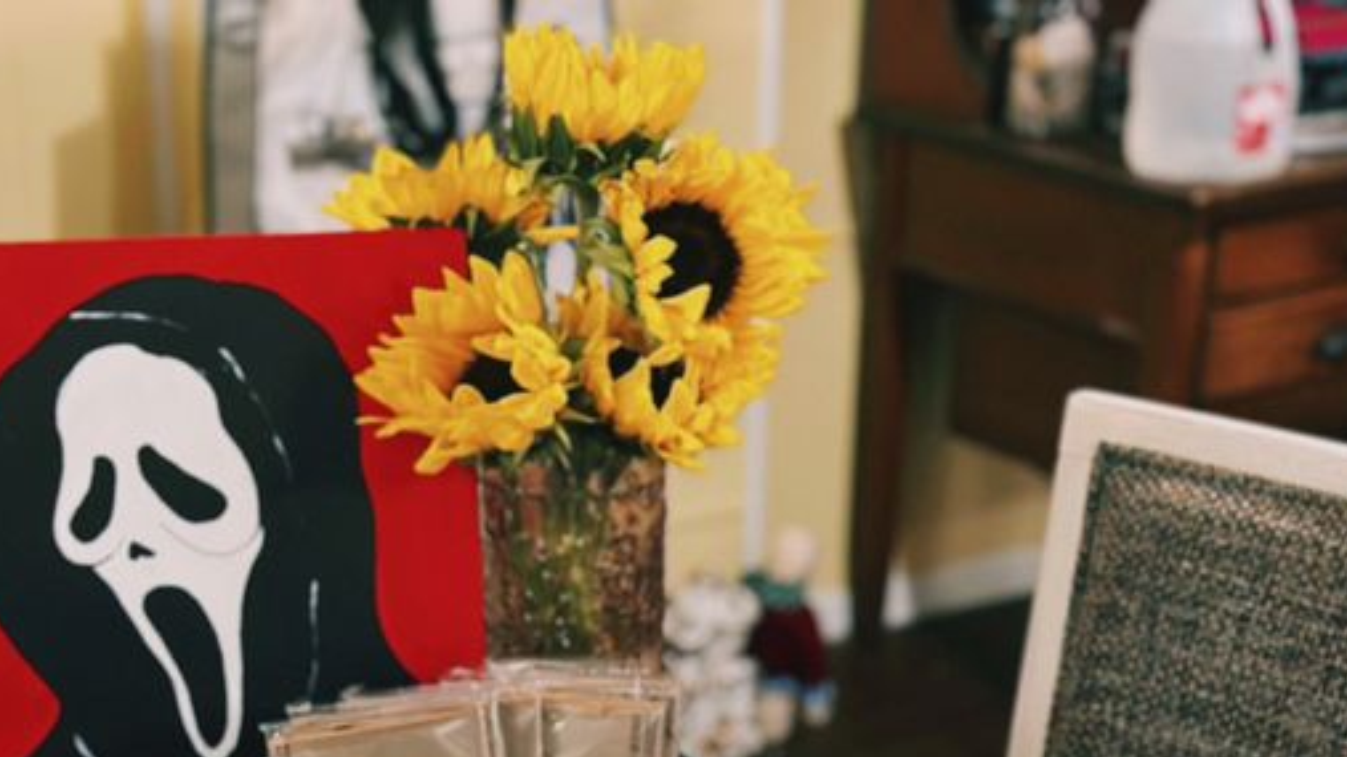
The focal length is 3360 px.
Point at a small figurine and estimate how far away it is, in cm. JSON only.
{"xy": [790, 638], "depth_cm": 396.0}
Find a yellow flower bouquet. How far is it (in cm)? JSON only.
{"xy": [583, 322], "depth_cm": 168.7}
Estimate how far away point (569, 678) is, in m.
1.730
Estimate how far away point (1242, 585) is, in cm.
190.2
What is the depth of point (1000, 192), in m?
3.728
